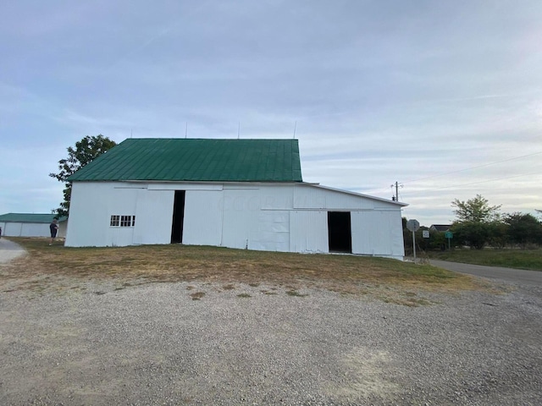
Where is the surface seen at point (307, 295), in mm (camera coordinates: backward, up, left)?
(-6312, -2014, -800)

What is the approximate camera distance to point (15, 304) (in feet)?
17.2

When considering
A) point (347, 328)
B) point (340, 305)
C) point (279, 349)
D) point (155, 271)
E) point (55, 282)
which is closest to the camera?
point (279, 349)

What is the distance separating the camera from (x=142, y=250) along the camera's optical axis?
13.4 m

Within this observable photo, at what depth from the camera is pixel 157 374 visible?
9.78 feet

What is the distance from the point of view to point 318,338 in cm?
400

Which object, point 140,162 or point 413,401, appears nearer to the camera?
point 413,401

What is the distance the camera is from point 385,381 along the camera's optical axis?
9.71 feet

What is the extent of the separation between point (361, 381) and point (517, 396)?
1.47 metres

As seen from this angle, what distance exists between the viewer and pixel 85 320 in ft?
14.7

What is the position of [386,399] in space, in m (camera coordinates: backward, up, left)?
(-2.66, -1.80, -1.06)

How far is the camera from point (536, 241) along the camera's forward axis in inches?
1049

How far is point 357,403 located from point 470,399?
1091 mm

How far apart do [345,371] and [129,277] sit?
21.3 feet

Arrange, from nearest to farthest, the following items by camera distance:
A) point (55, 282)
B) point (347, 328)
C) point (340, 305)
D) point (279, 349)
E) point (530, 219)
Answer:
point (279, 349)
point (347, 328)
point (340, 305)
point (55, 282)
point (530, 219)

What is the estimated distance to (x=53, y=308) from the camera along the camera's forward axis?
16.6 feet

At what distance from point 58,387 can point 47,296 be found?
3.93 m

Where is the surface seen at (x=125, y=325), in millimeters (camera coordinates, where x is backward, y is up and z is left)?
(-4309, -1814, 2153)

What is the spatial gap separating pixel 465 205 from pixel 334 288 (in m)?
44.1

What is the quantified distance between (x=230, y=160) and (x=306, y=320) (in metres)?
15.8

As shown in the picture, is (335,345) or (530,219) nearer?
(335,345)

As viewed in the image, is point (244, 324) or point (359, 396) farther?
point (244, 324)

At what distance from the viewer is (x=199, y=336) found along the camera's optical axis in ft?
13.0
